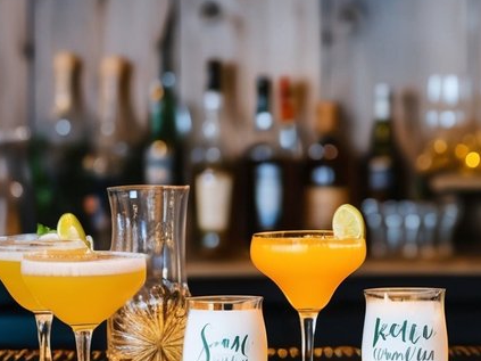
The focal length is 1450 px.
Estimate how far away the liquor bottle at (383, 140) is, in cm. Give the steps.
Edges: (384, 83), (384, 201)
Actual span ≈ 26.1 cm
Span in pixels = 201 - 83 = 118 px
Distance from the camera = focal length · actual span / span in pixels = 1450 · 26.1 / 118 = 320.7 cm
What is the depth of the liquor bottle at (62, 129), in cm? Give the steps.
Edges: (73, 53), (53, 227)
Actual span ≈ 37.9 cm
Span in pixels = √((73 - 53)² + (227 - 53)²) = 175 px
Distance from the camera = focal length · actual span / span in pixels = 1450 · 37.9 / 175 = 314.0 cm
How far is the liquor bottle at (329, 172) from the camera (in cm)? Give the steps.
Edges: (327, 101), (326, 229)
Actual span ≈ 27.9 cm
Span in pixels = √((327 - 326)² + (229 - 101)²) = 128 px
Distance from the camera = focal length · actual span / span in pixels = 1450 · 27.9 / 128 = 316.1 cm
